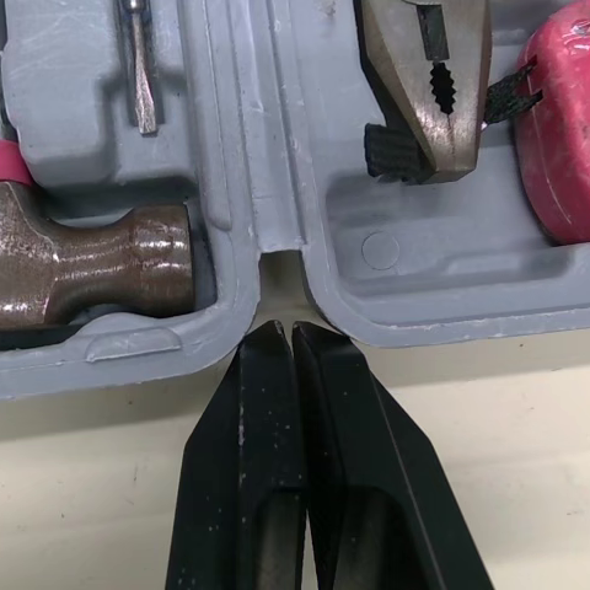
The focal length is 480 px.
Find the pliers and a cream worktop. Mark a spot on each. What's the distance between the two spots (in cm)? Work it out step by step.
Pliers: at (424, 86), depth ≈ 9.2 cm
Cream worktop: at (20, 491), depth ≈ 9.9 cm
Difference in the image plane ≈ 11.4 cm
Depth difference = 9.9 − 9.2 = 0.7 cm
Distance = √(difference in the image plane² + depth difference²) = √(11.4² + 0.7²) = 11.4 cm
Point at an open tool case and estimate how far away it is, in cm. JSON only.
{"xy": [264, 183], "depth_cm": 8.5}
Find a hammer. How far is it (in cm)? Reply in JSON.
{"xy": [44, 263], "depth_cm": 8.3}
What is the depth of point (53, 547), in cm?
9.8
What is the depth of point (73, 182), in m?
0.090
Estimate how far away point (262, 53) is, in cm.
8.8
